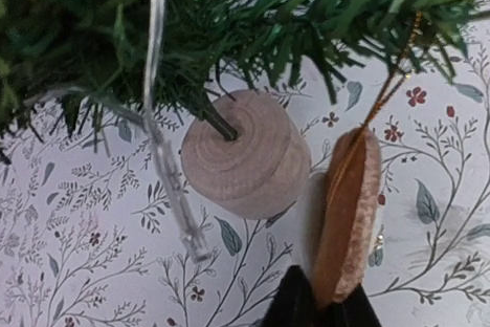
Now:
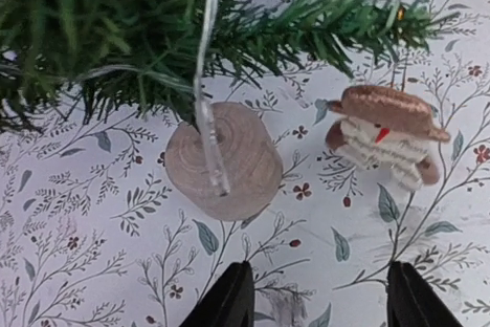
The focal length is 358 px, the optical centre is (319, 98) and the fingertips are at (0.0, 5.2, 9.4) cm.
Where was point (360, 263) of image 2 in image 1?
[394, 270]
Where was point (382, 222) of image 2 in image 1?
[420, 224]
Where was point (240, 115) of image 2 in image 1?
[261, 105]
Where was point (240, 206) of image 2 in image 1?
[263, 206]
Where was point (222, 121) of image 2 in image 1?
[242, 111]
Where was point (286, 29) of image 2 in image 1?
[262, 22]
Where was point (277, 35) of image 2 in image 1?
[255, 29]
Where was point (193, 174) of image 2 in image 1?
[211, 173]
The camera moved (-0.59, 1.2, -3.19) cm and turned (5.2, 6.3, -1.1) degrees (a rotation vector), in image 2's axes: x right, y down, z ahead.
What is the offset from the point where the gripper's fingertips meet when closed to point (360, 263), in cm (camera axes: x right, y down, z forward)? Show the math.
In image 1: (394, 270)
Lens distortion: large, but it has little effect on this depth
Without the rotation = (394, 270) rotated by (-5.2, -6.3, 1.1) degrees = (353, 310)
Parallax in y = 310 - 263 = 47 px
Pixels from centre = 310 - 98 = 212 px
Depth = (focal length * move down - pixels from centre * move ahead) / parallax = (358 * 1.2 - 212 * (-3.19)) / 47 = (429.6 - (-676.28)) / 47 = 1105.88 / 47 = 23.5 cm
Right of the camera: about 3.0 cm
Down from the camera: about 11.8 cm
Offset = (right, down, depth) - fingertips = (3.0, 11.8, 23.5) - (0.0, 5.2, 9.4) = (3.0, 6.6, 14.1) cm
Between the fingers? no
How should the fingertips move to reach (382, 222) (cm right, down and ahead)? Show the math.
In image 1: (420, 224)
Lens distortion: large, but it has little effect on this depth
Without the rotation = (420, 224) rotated by (-5.2, -6.3, 1.1) degrees = (379, 260)
Parallax in y = 260 - 222 = 38 px
Pixels from centre = 260 - 98 = 162 px
Depth = (focal length * move down - pixels from centre * move ahead) / parallax = (358 * 1.2 - 162 * (-3.19)) / 38 = (429.6 - (-516.78)) / 38 = 946.38 / 38 = 24.9 cm
Right of the camera: about 4.6 cm
Down from the camera: about 9.1 cm
Offset = (right, down, depth) - fingertips = (4.6, 9.1, 24.9) - (0.0, 5.2, 9.4) = (4.6, 3.9, 15.5) cm
Between the fingers? no
